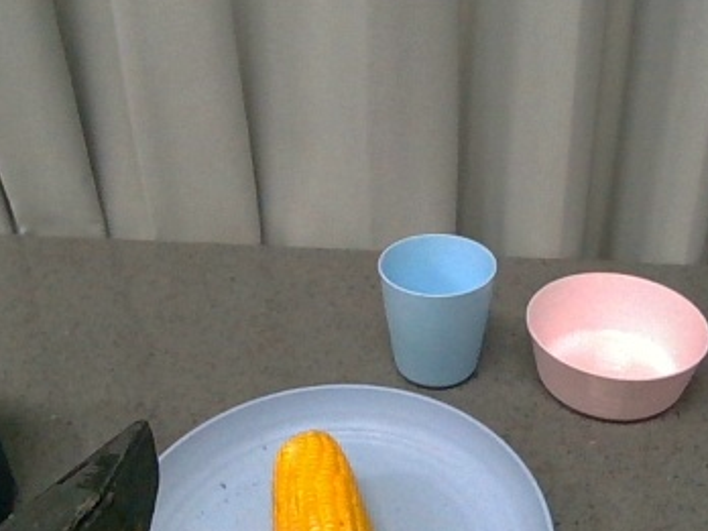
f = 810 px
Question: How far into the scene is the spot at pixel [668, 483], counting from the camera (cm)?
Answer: 46.4 cm.

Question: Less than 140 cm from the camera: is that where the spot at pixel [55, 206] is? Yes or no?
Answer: Yes.

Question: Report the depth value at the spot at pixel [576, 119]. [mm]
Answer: 632 mm.

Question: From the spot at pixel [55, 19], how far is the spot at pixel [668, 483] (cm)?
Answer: 56.7 cm.

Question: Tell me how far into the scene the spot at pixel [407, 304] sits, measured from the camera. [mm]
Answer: 510 mm.

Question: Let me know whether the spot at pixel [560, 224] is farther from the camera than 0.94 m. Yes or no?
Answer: No.

